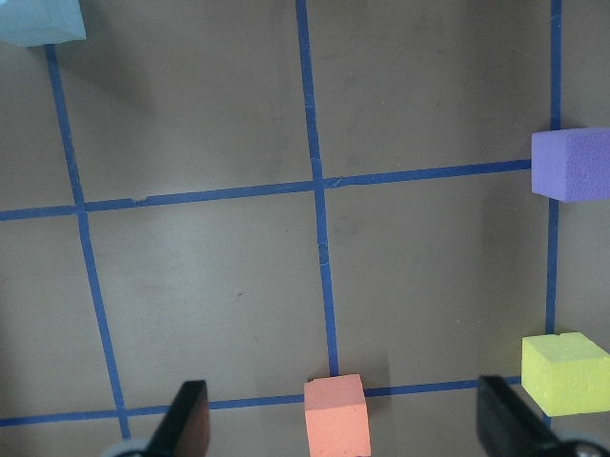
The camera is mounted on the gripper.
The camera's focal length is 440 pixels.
**How far does the TCP still need to travel forward to reach the level of the block near <564, 367>, in mm?**
254 millimetres.

**Is the block near <564, 367> sitting left or right of the fingertips?**
Right.

